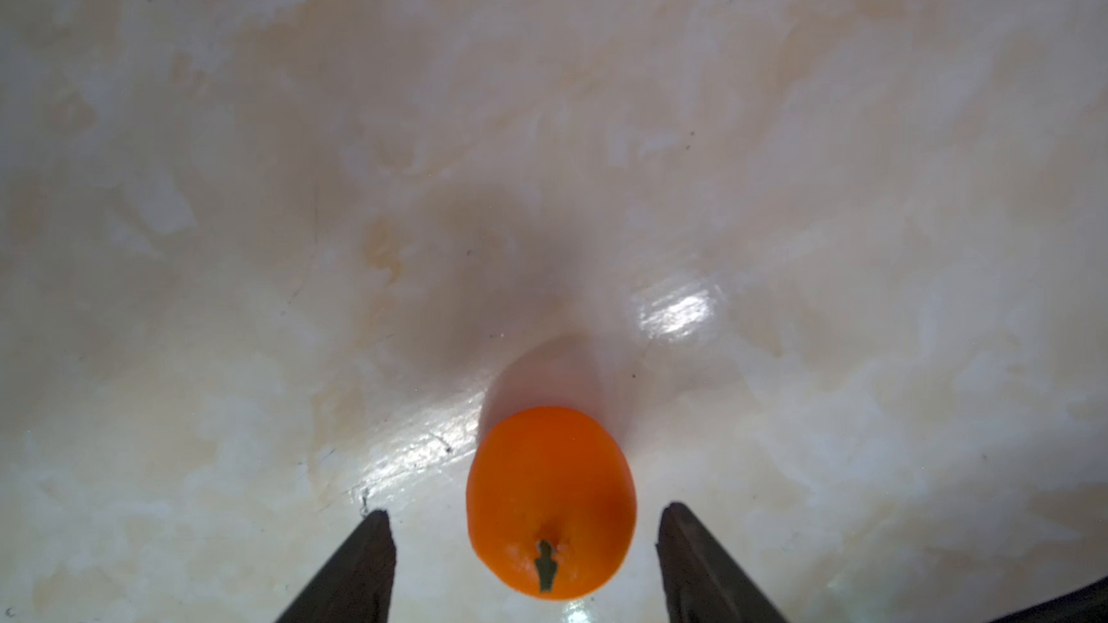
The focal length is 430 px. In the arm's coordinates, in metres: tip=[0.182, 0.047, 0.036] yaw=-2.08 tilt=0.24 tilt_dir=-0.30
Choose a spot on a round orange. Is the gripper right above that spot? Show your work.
Round orange: at (549, 483)
Spot straight below the gripper: (522, 523)
Error right in the picture ≈ 0.005 m
Error up in the picture ≈ 0.009 m
Picture right, in the arm's axes = (cos(yaw), sin(yaw)) = (cos(-2.08), sin(-2.08)) = (-0.487, -0.873)
Picture up, in the arm's axes = (-sin(yaw), cos(yaw)) = (0.873, -0.487)
Move = error right × picture right + error up × picture up = 0.005 × (-0.487, -0.873) + 0.009 × (0.873, -0.487) = (0.005, -0.009) m
Target = tip + move = (0.182, 0.047) + (0.005, -0.009) = (0.187, 0.038) m
Length of the move = √(0.005² + (-0.009)²) = 0.010 m
Lined up (within 0.02 m)? 0.010 < 0.02, so yes
